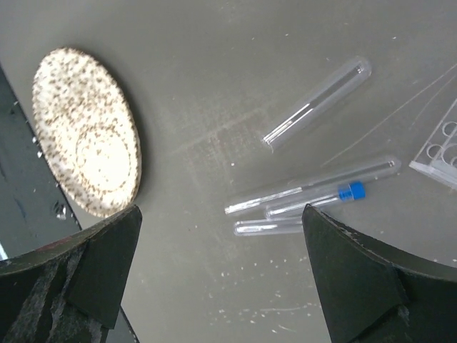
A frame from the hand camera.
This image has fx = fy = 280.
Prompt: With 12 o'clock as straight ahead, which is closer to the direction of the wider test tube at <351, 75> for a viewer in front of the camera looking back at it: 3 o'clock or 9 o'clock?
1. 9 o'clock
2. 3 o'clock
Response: 1.

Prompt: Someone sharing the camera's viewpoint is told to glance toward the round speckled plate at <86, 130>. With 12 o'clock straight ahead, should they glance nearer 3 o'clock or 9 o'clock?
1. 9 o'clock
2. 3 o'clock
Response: 1.

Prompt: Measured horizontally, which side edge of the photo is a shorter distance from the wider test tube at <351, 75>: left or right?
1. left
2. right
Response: 2.

